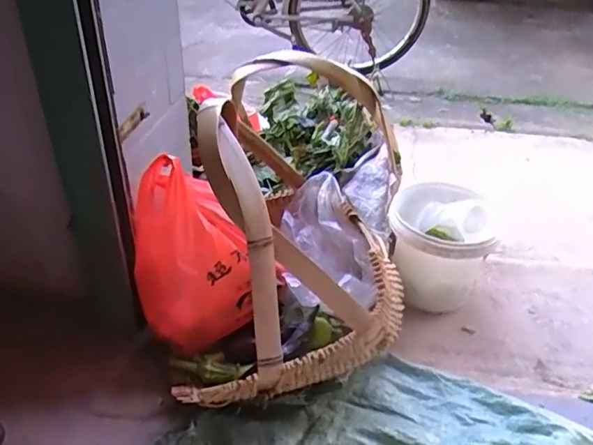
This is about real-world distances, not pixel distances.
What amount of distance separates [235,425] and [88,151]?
493mm

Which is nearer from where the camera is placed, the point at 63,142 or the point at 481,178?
the point at 63,142

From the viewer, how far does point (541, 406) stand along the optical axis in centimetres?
84.1

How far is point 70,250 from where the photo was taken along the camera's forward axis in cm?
97.7

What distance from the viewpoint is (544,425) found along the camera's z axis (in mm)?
799

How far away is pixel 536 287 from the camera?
3.627 feet

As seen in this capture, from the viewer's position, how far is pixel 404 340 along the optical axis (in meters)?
0.952

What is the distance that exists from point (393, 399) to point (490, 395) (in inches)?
6.15

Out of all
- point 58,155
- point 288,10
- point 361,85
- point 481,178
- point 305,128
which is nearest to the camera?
point 58,155

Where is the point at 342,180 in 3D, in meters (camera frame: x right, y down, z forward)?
(0.098, -0.087, 1.112)

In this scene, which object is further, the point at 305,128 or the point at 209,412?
the point at 305,128

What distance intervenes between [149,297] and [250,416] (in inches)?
9.47

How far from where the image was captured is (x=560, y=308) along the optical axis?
1056 millimetres

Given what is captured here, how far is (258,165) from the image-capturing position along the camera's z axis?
115.3 cm

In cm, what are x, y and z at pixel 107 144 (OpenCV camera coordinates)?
(-31.1, -12.9, 86.9)

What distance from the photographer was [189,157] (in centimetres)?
109.5

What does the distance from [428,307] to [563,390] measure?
26.1cm

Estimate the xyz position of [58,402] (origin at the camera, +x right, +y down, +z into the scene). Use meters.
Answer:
(-0.370, 0.280, 0.822)

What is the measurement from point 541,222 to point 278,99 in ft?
2.441

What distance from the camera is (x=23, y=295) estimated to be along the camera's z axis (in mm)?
985

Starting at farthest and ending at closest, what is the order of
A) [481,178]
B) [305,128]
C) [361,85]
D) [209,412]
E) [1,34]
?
[481,178], [305,128], [361,85], [209,412], [1,34]

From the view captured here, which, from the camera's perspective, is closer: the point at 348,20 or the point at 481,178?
the point at 481,178

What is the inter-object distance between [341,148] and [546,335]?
0.542 meters
